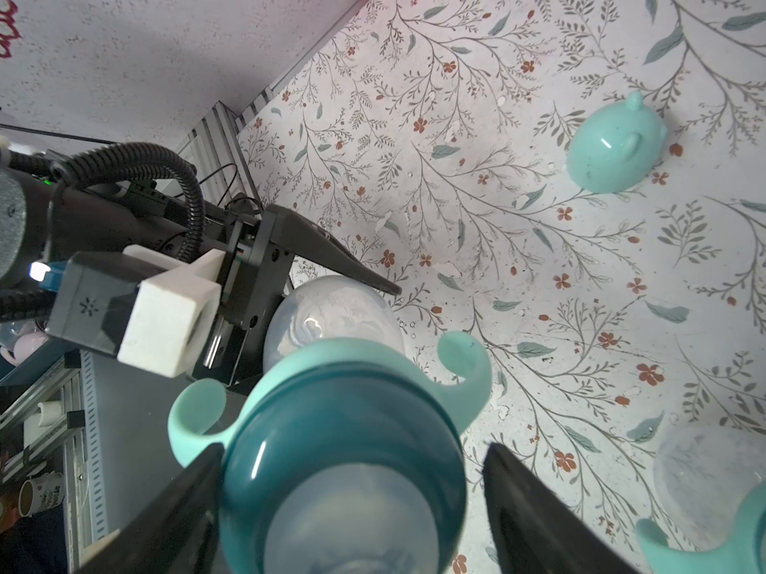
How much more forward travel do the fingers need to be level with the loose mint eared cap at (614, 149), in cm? approximately 22.0 cm
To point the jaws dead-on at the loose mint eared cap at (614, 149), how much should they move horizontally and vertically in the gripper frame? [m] 0.210 m to the right and 0.061 m up
